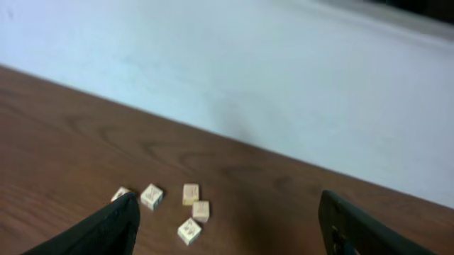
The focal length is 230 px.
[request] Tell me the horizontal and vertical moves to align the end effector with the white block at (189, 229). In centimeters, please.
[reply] 6.4 left; 26.6 down
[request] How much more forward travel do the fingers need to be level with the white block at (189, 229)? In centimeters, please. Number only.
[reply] 22.3
